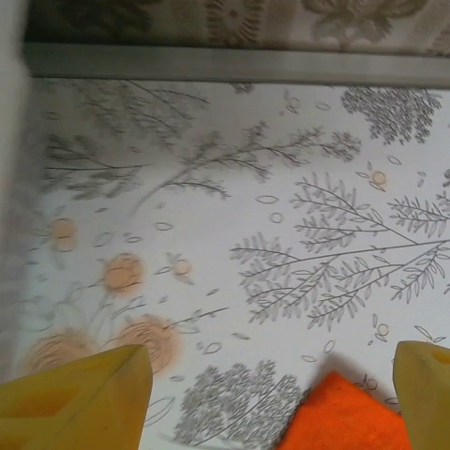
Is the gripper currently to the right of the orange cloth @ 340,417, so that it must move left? No.
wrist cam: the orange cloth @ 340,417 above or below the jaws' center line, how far 9.2 cm down.
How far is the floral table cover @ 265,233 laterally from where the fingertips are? 0.2 cm to the left.
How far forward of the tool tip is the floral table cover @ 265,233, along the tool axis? 10.4 cm.
